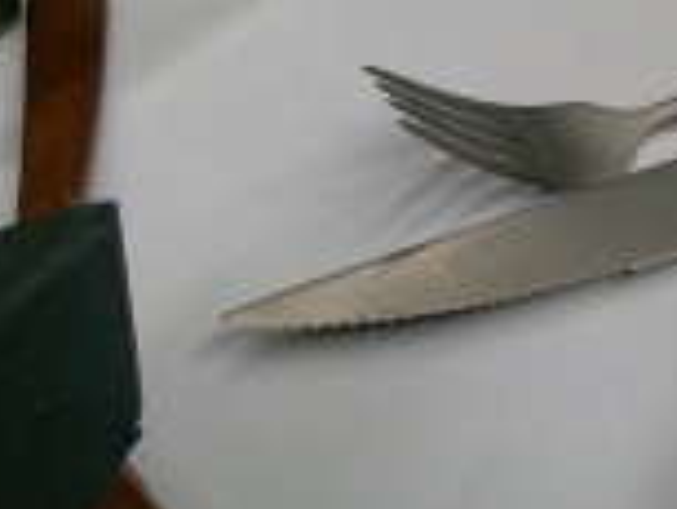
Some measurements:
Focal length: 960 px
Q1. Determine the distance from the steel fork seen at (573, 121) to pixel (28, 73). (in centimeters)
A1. The distance is about 11.1 cm.

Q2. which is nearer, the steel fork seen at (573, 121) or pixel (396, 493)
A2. Pixel (396, 493), it seems.

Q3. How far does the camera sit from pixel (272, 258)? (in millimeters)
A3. About 180 mm from the camera.

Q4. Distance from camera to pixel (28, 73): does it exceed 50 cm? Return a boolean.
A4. False

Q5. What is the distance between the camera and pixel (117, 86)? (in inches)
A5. Around 8.2 in.

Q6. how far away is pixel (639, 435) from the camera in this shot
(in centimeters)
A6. Around 15.6 cm.

